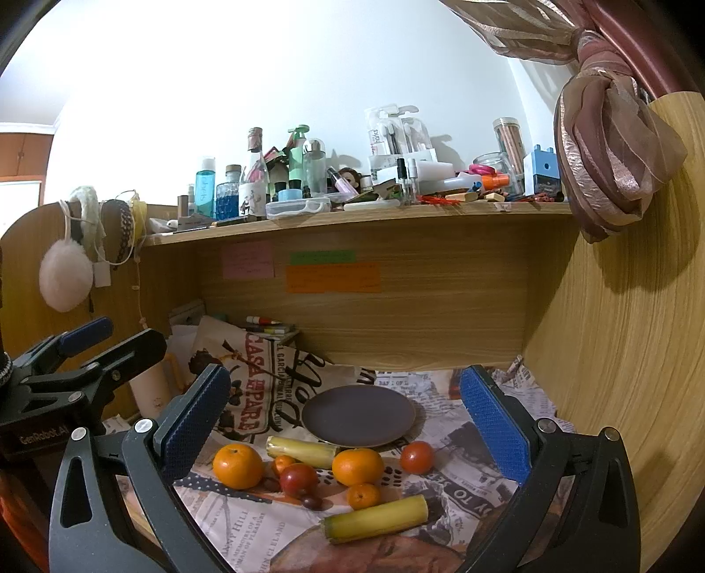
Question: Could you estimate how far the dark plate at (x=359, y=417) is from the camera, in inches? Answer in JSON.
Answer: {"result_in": 17.4}

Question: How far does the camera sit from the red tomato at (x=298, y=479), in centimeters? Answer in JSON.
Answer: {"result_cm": 25.7}

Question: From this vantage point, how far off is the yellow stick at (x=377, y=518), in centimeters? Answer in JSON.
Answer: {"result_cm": 20.4}

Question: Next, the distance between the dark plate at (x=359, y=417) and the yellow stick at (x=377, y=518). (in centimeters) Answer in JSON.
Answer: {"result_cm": 23.8}

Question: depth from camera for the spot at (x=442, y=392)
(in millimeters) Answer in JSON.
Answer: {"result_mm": 513}

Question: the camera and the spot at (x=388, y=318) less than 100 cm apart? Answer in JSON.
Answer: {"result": true}

